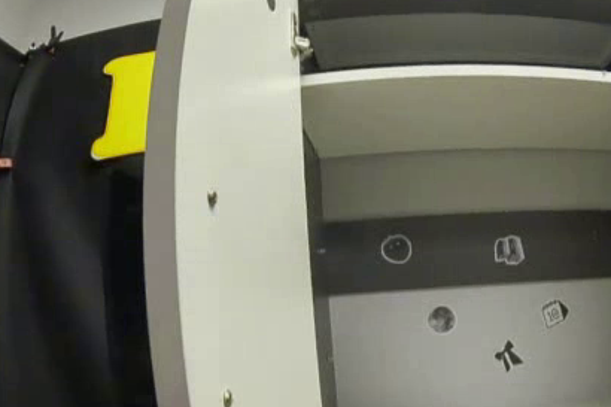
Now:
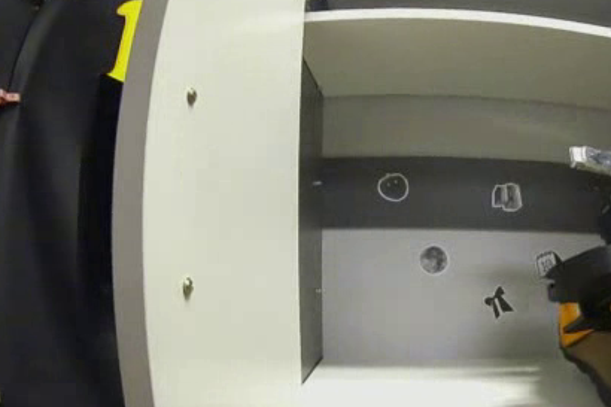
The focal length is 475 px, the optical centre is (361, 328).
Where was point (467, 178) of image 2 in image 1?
[468, 233]
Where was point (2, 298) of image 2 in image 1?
[10, 369]
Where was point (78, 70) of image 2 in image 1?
[68, 135]
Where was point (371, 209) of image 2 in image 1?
[376, 273]
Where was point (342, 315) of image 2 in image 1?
[355, 382]
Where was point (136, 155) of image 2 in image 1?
[164, 273]
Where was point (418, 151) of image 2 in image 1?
[417, 209]
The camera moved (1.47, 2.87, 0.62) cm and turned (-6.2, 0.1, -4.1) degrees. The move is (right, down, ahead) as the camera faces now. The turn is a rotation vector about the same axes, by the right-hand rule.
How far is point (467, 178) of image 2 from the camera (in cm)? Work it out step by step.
Match in image 1: (468, 233)
Lens distortion: too large to triangulate
Depth by eye ≈ 64.5 cm
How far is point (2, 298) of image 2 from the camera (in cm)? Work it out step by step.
Match in image 1: (10, 369)
Lens distortion: too large to triangulate
Depth by eye ≈ 75.8 cm
